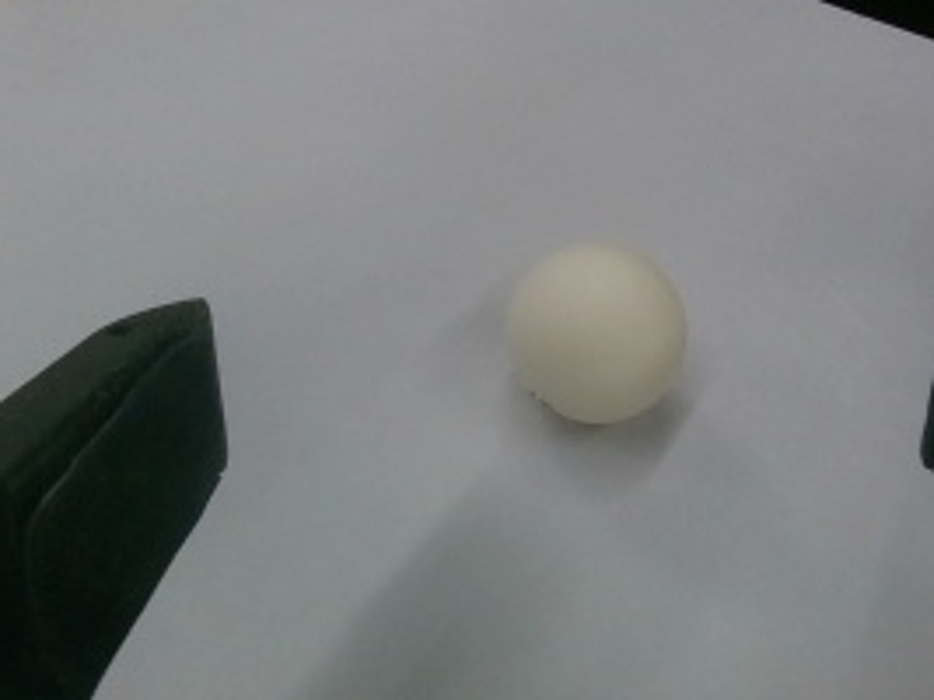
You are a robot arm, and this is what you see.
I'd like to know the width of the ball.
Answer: 39 mm
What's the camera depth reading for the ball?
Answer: 154 mm
